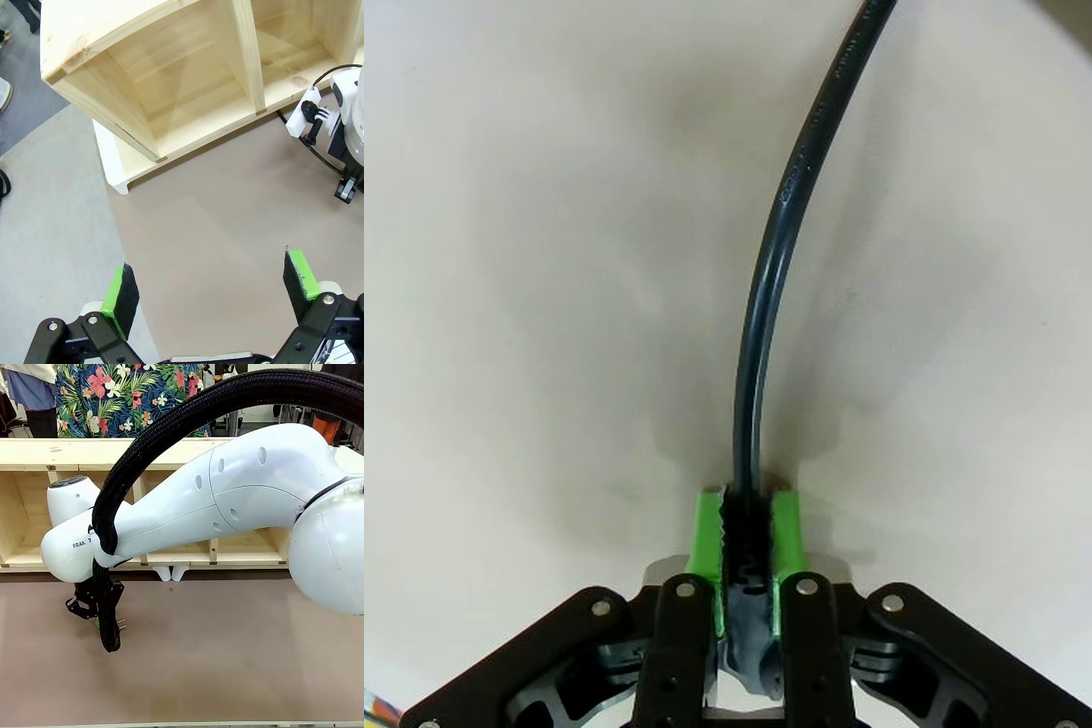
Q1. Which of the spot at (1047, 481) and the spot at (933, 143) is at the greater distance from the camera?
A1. Probably the spot at (1047, 481).

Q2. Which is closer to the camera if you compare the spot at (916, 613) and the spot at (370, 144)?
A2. The spot at (916, 613), by the look of it.

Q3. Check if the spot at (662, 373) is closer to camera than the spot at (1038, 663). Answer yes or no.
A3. Yes

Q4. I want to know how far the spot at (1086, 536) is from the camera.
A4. 6.3 in.

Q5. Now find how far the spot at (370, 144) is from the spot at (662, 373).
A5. approx 4.1 in

